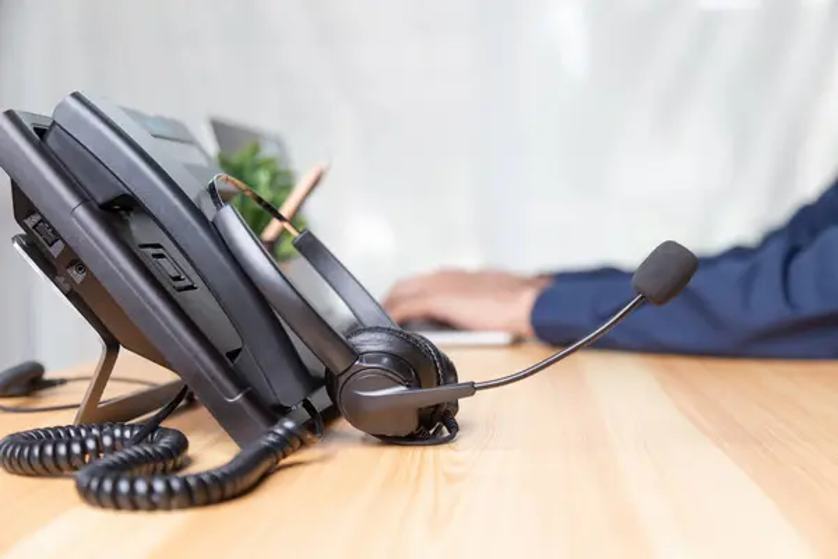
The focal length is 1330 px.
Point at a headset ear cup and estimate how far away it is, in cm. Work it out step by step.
Position in the image: (415, 358)
Endpoints: (368, 327), (456, 407)
Apparent size = sqrt((456 - 368)^2 + (407 - 327)^2) = 119 px
True size: about 5.9 cm
Distance from the camera = focal length * true size / apparent size = 1330 * 5.9 / 119 = 65.9 cm
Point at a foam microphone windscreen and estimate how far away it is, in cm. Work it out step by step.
Position in the image: (665, 273)
Endpoints: (640, 294), (689, 250)
Apparent size = sqrt((689 - 640)^2 + (294 - 250)^2) = 66 px
True size: about 3.1 cm
Distance from the camera = focal length * true size / apparent size = 1330 * 3.1 / 66 = 62.5 cm
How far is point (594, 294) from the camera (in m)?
1.114
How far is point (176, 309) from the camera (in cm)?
63.1
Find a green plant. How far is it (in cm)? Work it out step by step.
Position in the image: (264, 187)
Endpoints: (243, 148), (291, 257)
Apparent size = sqrt((291 - 243)^2 + (257 - 148)^2) = 119 px
True size: about 10.9 cm
Distance from the camera = focal length * true size / apparent size = 1330 * 10.9 / 119 = 121.8 cm
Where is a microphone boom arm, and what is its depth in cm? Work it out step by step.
Position in the image: (566, 350)
Endpoints: (478, 390), (644, 301)
Apparent size = sqrt((644 - 478)^2 + (390 - 301)^2) = 188 px
True size: about 9.1 cm
Distance from the camera = focal length * true size / apparent size = 1330 * 9.1 / 188 = 64.4 cm
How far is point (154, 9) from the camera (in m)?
1.717
